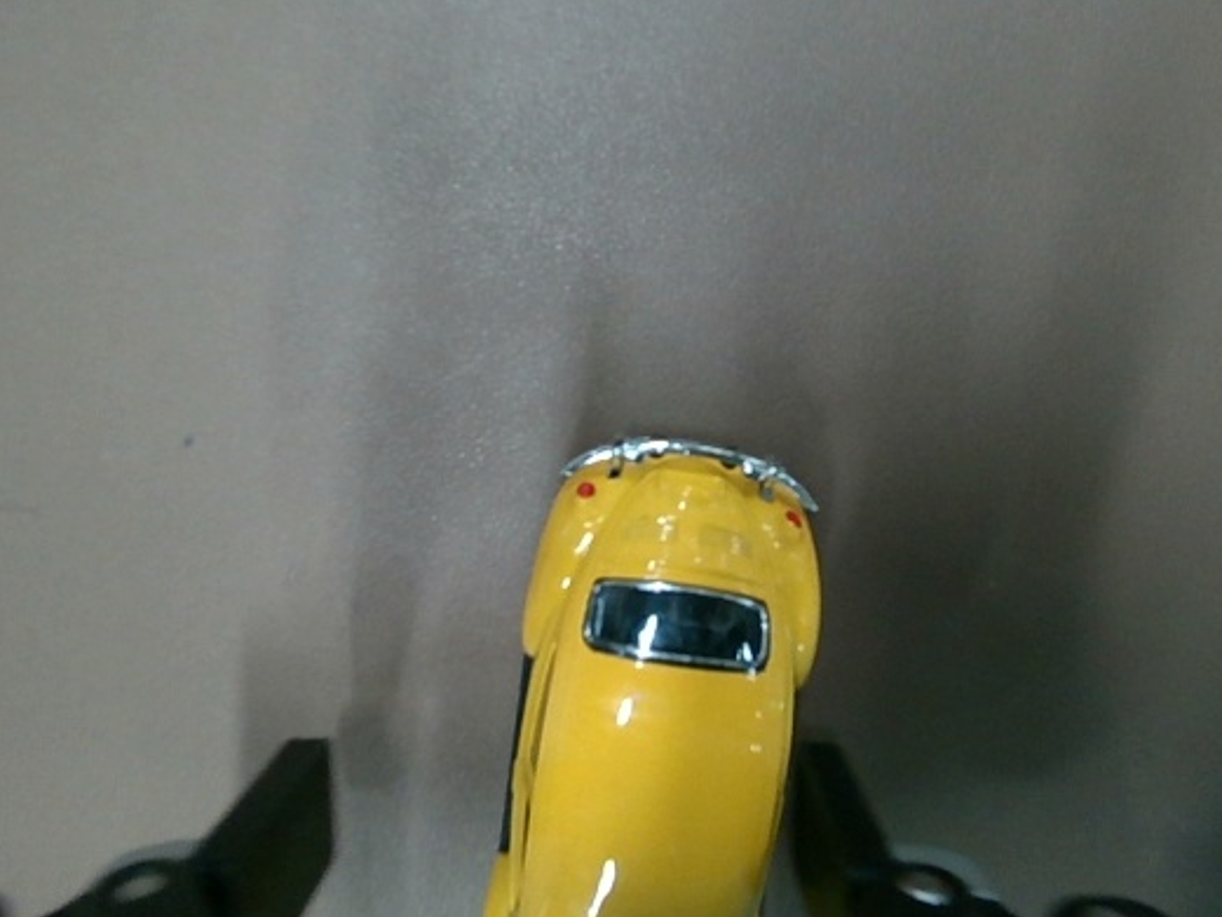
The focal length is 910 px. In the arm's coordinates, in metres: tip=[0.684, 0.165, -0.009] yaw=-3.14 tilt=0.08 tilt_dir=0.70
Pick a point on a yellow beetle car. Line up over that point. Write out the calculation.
Yellow beetle car: at (669, 634)
Spot straight below the gripper: (564, 771)
Offset right in the image ~ 0.019 m
Offset up in the image ~ 0.040 m
Image right, in the arm's axes = (cos(yaw), sin(yaw)) = (cos(-3.14), sin(-3.14)) = (-1.000, -0.002)
Image up, in the arm's axes = (-sin(yaw), cos(yaw)) = (0.002, -1.000)
Move = offset right * image right + offset up * image up = 0.019 * (-1.000, -0.002) + 0.040 * (0.002, -1.000) = (-0.019, -0.040) m
Target = tip + move = (0.684, 0.165) + (-0.019, -0.040) = (0.665, 0.125) m
Length of the move = sqrt((-0.019)**2 + (-0.040)**2) = 0.044 m
Lined up before moving (within 0.02 m)? 0.044 >= 0.02, so no
